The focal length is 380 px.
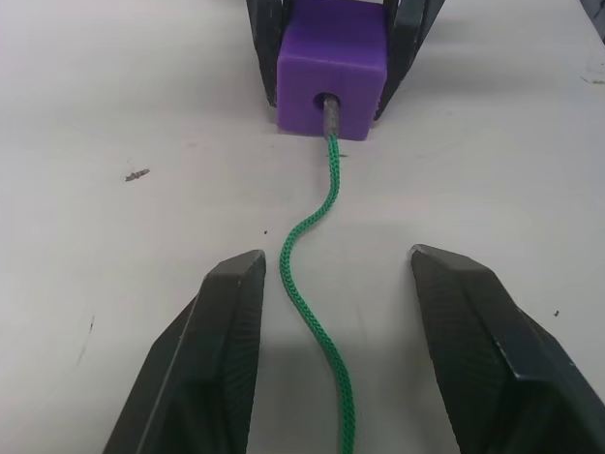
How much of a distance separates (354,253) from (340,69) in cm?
4.8

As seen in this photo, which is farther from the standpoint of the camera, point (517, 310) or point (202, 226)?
point (202, 226)

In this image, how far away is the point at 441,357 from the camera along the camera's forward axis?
75 mm

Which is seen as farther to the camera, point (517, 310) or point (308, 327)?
point (308, 327)

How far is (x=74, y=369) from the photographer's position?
89 millimetres

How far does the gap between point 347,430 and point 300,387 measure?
0.044 ft

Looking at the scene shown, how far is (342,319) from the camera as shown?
94 millimetres

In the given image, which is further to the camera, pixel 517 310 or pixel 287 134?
pixel 287 134

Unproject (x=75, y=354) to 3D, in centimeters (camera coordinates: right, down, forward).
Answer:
(-5.4, 3.0, 9.0)

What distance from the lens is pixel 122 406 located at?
0.279 ft

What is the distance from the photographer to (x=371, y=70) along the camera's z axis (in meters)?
0.10

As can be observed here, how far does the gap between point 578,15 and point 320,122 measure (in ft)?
0.42

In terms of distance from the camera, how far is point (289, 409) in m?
0.09

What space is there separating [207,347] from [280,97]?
0.242ft

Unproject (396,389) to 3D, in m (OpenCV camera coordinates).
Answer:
(0.022, 0.037, 0.087)

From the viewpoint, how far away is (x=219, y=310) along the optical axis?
67 mm

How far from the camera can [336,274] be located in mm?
100

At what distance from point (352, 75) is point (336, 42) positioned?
0.01 m

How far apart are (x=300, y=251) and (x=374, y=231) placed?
21mm

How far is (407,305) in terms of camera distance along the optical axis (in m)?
0.10

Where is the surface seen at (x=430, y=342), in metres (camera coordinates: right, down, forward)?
(0.028, 0.025, 0.082)
